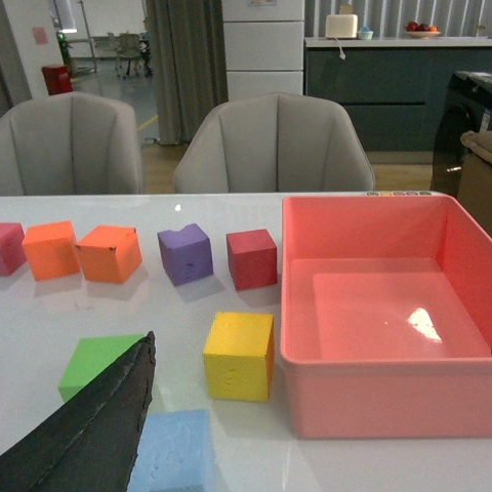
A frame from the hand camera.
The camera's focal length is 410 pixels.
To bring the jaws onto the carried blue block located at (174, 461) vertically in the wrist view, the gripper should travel 203 millimetres down.
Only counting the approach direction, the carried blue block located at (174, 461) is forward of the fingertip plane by 98 millimetres.
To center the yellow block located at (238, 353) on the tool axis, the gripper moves 42 millimetres left and 198 millimetres down.
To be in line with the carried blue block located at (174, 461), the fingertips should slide 79 millimetres left.
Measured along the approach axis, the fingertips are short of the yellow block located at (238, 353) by 201 millimetres.
